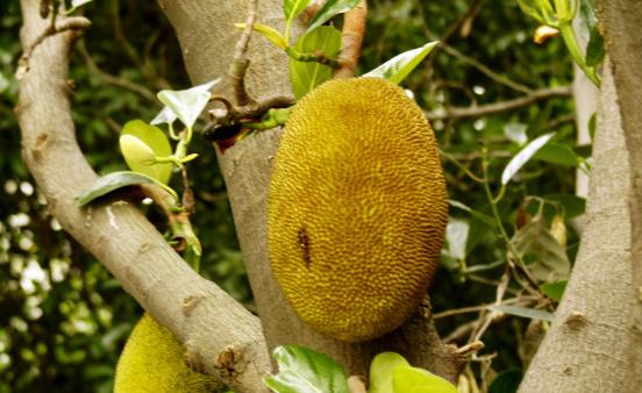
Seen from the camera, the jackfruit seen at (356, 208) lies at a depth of 188.5cm.
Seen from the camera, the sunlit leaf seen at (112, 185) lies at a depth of 227.5cm.
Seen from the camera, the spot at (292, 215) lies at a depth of 191.1cm.
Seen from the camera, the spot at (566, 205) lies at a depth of 307.5cm.
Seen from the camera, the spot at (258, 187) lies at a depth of 215.0cm.
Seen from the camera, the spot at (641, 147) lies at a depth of 166.6cm.
